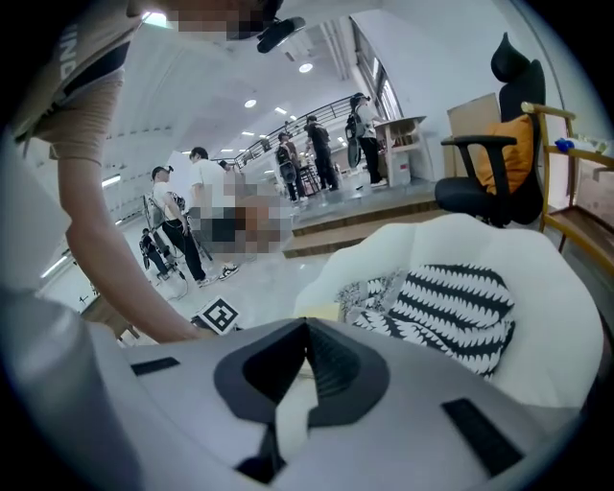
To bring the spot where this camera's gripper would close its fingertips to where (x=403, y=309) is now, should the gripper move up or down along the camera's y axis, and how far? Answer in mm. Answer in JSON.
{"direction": "down", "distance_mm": 137}

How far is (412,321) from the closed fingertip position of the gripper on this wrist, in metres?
0.40

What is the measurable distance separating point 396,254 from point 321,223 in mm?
1196

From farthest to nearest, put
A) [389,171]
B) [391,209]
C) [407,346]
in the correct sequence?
[389,171], [391,209], [407,346]

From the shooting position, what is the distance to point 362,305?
450 millimetres

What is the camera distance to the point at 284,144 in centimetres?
270.0

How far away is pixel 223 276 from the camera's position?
1732 millimetres

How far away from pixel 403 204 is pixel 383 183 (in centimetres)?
95.9

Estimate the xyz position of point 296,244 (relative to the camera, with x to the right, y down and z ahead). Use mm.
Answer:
(-139, -35, 1598)

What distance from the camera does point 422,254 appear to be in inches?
16.03

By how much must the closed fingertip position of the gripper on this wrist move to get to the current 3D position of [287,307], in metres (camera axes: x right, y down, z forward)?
(-0.141, 0.352, 0.817)

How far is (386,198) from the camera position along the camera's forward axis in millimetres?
1520

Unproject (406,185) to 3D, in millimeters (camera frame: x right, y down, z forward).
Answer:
(1195, -763, 1512)

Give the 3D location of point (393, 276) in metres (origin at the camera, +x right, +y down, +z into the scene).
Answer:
(0.285, 0.100, 0.444)

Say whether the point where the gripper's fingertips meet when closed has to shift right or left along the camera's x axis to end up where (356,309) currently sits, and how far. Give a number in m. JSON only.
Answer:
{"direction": "right", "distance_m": 0.160}

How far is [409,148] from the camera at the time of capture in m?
1.24

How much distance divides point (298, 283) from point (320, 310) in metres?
0.61

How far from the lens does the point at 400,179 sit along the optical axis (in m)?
1.60

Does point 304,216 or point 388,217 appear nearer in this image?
point 388,217

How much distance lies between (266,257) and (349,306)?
4.900 feet

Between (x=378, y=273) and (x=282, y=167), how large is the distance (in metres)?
3.09

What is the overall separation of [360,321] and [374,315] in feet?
0.16

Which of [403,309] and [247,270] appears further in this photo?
[247,270]

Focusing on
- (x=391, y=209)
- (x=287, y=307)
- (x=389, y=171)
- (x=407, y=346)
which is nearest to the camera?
(x=407, y=346)

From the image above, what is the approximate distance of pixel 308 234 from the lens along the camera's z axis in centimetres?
171.4

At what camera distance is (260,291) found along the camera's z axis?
3.912 ft

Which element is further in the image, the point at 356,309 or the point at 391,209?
the point at 391,209
